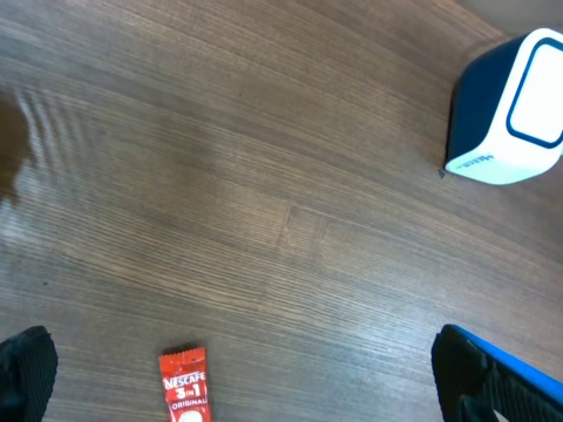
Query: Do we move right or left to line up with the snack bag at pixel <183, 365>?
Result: left
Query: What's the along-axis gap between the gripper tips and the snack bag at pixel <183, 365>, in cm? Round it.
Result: approx. 13cm
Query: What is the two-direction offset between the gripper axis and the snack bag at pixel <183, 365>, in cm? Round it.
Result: left 5cm, down 16cm
